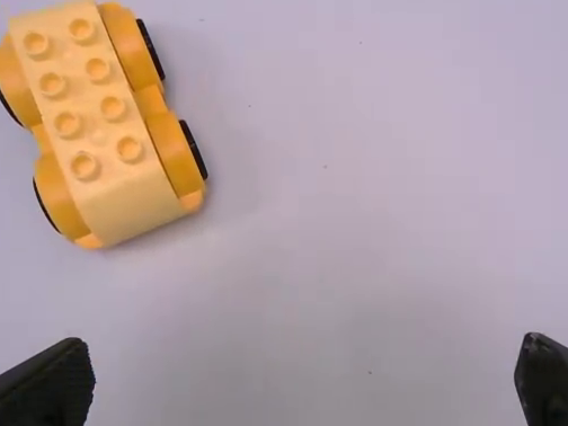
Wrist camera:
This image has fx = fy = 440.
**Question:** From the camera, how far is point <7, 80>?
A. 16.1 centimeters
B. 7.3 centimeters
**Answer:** A

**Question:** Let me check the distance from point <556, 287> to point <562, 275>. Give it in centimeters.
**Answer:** 0.7 centimeters

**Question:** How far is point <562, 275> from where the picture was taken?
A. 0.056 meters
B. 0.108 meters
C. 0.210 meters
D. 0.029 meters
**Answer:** C

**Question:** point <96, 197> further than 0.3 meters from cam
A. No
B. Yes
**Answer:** A

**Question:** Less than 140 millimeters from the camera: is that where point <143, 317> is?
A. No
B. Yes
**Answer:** A

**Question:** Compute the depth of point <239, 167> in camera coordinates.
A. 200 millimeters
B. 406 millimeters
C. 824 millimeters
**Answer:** A

